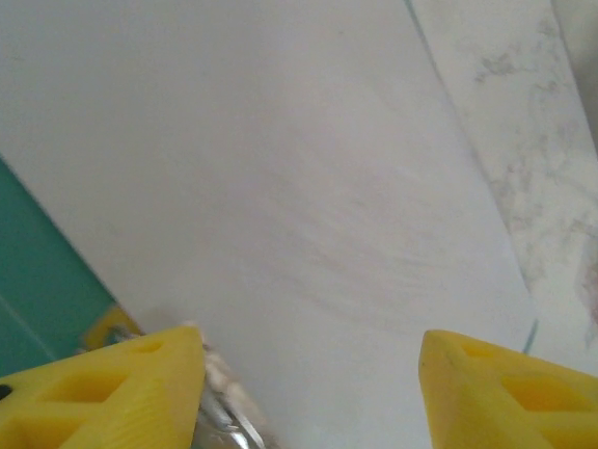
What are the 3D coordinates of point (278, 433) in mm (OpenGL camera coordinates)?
(-7, -76, -148)

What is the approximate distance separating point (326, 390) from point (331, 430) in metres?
0.017

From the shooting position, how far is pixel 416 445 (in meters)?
0.196

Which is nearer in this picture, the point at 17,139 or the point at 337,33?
the point at 17,139

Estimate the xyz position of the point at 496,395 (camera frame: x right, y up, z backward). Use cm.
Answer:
(3.1, -2.7, -6.2)

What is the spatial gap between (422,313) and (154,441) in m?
0.165

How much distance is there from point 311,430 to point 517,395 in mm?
108

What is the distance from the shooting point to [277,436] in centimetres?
14.7

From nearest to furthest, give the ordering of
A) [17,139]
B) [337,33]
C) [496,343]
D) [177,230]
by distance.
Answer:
1. [17,139]
2. [177,230]
3. [337,33]
4. [496,343]

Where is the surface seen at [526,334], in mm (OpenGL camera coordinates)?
(161, -77, -281)

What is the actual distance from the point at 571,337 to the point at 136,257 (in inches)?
14.16

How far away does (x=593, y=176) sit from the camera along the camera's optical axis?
412 millimetres

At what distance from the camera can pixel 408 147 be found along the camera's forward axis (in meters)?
0.214

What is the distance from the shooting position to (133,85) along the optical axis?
12.7cm

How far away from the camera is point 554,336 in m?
0.312

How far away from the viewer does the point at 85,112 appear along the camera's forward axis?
0.118 m

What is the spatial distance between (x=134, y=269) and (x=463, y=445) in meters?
0.097

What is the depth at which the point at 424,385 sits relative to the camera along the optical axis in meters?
0.094

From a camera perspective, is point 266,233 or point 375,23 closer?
point 266,233

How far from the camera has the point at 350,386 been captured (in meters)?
0.172

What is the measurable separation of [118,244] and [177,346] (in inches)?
2.09

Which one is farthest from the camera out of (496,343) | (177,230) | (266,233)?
(496,343)

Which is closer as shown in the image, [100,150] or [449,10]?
[100,150]
